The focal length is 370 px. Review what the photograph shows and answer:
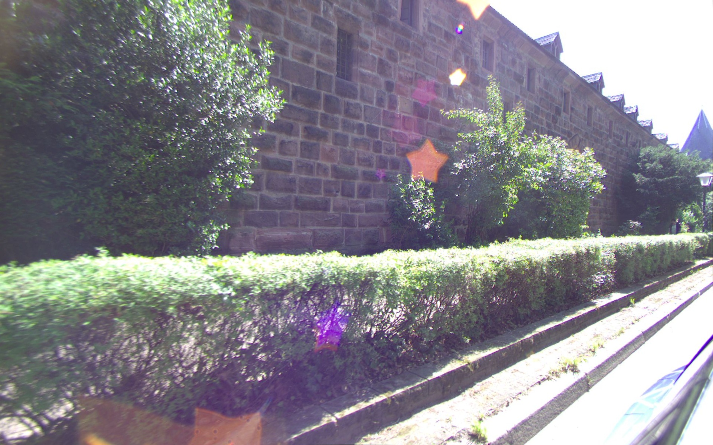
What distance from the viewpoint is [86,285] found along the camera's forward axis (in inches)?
235

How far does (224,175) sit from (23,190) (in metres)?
2.42

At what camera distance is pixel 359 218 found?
9774 mm

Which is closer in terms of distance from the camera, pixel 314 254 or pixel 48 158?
pixel 48 158

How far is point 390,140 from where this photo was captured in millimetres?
10498

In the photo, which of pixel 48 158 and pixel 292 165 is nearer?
pixel 48 158

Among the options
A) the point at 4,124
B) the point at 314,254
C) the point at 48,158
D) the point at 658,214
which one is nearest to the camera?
the point at 4,124

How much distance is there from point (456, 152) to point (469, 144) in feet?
2.57

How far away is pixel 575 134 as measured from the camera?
1988 cm

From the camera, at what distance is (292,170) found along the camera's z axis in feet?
27.5

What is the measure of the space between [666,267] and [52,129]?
12620 mm

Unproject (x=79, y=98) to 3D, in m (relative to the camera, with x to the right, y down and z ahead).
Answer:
(-3.29, -1.40, 4.45)

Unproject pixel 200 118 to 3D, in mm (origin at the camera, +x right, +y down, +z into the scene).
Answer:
(-2156, -1365, 5243)

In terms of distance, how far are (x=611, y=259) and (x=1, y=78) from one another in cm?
832

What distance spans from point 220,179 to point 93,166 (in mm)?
1578

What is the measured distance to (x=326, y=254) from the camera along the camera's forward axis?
29.6 feet

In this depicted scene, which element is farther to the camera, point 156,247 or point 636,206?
point 636,206

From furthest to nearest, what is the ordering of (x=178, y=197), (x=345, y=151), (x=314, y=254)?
(x=345, y=151)
(x=314, y=254)
(x=178, y=197)

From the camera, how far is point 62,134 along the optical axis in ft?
15.7

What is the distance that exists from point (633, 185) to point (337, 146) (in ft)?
86.7

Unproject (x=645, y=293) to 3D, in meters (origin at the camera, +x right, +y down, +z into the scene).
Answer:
(5.21, 1.29, 6.54)

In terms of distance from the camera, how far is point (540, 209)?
17252mm

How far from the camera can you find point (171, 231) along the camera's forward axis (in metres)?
5.17
